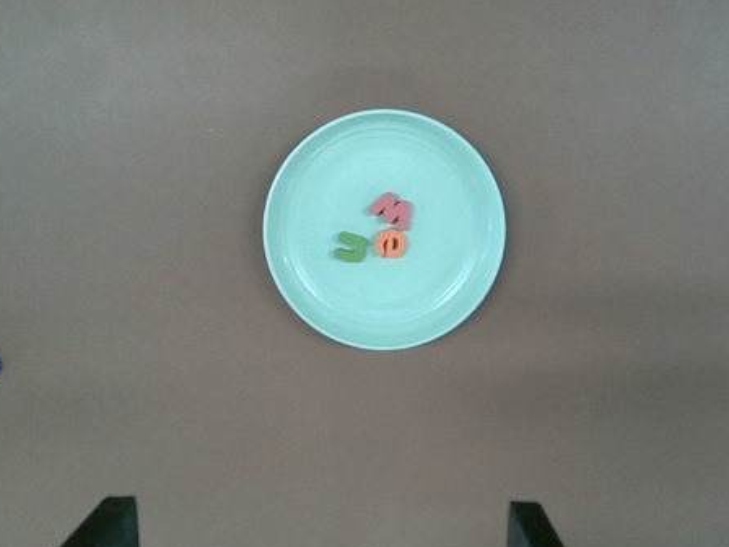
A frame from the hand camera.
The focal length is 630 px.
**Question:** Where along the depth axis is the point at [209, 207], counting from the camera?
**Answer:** 54.4 centimeters.

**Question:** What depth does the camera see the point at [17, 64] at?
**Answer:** 52.5 centimeters.

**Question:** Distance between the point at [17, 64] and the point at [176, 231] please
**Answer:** 18.8 centimeters.

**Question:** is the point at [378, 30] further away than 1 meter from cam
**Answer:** Nope.

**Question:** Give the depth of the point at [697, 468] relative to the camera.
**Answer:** 57.6 centimeters.

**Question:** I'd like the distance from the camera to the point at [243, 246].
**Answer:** 55.0 centimeters.

